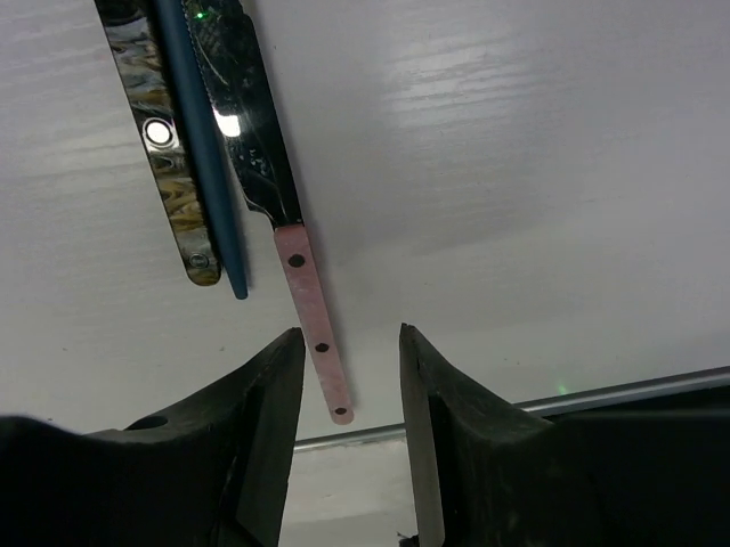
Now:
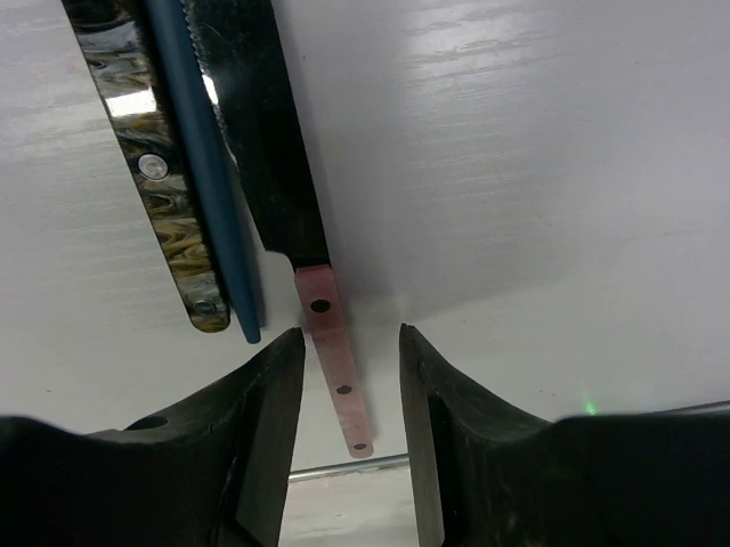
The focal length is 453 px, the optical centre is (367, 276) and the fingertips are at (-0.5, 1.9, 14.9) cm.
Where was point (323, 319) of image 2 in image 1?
[299, 274]
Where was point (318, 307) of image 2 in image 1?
[294, 262]
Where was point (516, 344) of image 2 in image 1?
[476, 307]
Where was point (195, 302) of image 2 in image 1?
[191, 255]
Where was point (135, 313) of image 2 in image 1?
[141, 270]
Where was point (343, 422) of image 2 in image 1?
[323, 383]
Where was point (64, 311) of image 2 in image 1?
[81, 268]
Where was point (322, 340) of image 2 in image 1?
[298, 294]
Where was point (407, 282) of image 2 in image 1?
[373, 237]
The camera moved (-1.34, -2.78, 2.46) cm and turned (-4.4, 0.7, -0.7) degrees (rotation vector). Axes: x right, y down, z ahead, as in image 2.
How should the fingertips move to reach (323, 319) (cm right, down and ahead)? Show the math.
Match in image 1: (299, 274)
Lens distortion: small
With the camera's turn undone = (299, 274) rotated by (4.4, -0.7, 0.7) degrees = (293, 238)
Shift in y = 238 − 319 = -81 px
Pixels from centre = 238 − 276 = -38 px
Depth = (focal length × move down − pixels from centre × move ahead) ÷ shift = (453 × (-2.78) − (-38) × 2.46) ÷ (-81) = (-1259.34 − (-93.48)) ÷ (-81) = -1165.86 ÷ (-81) = 14.4 cm
Right of the camera = (x − centre x) × depth ÷ focal length = (323 − 367) × 14.4 ÷ 453 = -1.4 cm
Down from the camera = (y − centre y) × depth ÷ focal length = (319 − 276) × 14.4 ÷ 453 = 1.4 cm
Offset = (right, down, depth) − fingertips = (-1.4, 1.4, 14.4) − (-0.5, 1.9, 14.9) = (-0.9, -0.5, -0.5) cm
Would the fingertips close on that exact spot? yes
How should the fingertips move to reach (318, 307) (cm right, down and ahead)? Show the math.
Match in image 1: (294, 262)
Lens distortion: small
With the camera's turn undone = (294, 262) rotated by (4.4, -0.7, 0.7) degrees = (288, 226)
Shift in y = 226 − 307 = -81 px
Pixels from centre = 226 − 276 = -50 px
Depth = (focal length × move down − pixels from centre × move ahead) ÷ shift = (453 × (-2.78) − (-50) × 2.46) ÷ (-81) = (-1259.34 − (-123)) ÷ (-81) = -1136.34 ÷ (-81) = 14.0 cm
Right of the camera = (x − centre x) × depth ÷ focal length = (318 − 367) × 14.0 ÷ 453 = -1.5 cm
Down from the camera = (y − centre y) × depth ÷ focal length = (307 − 276) × 14.0 ÷ 453 = 1.0 cm
Offset = (right, down, depth) − fingertips = (-1.5, 1.0, 14.0) − (-0.5, 1.9, 14.9) = (-1.0, -0.9, -0.9) cm
Would the fingertips close on that exact spot? maybe
